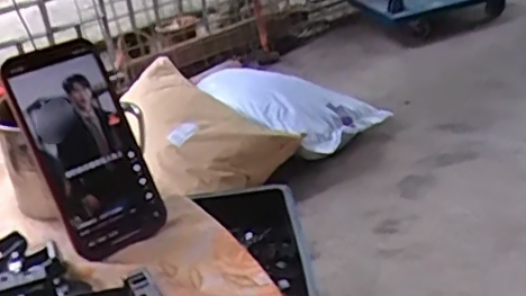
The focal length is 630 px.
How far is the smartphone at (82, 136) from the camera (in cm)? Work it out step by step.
Edges: (42, 48), (129, 246)
Real size across the line of sight ~ 15.8 cm
Size in pixels = sqrt((129 - 42)**2 + (246 - 48)**2) = 216 px
Depth = focal length * real size / size in pixels = 630 * 15.8 / 216 = 46.1 cm
